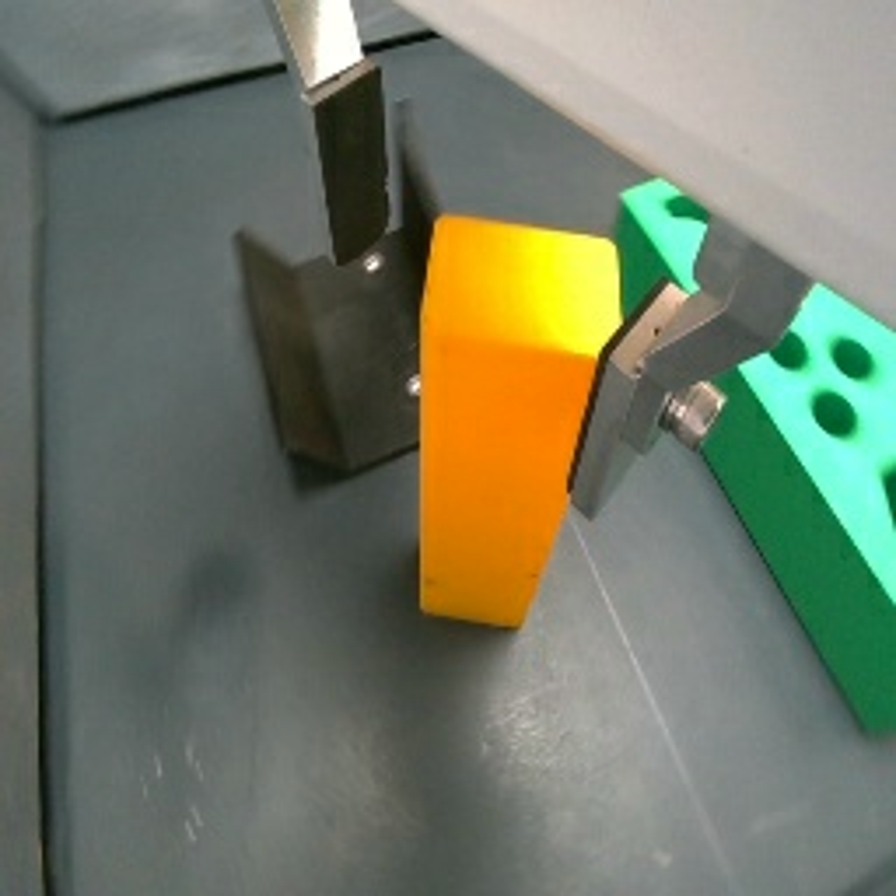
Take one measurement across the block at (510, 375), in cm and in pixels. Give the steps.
Real span ≈ 14.8 cm
Opposite edges: (476, 622), (532, 227)
Span in pixels = √((532 − 476)² + (622 − 227)²) = 399 px
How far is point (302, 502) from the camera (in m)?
0.281
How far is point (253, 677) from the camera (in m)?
0.245
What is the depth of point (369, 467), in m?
0.287
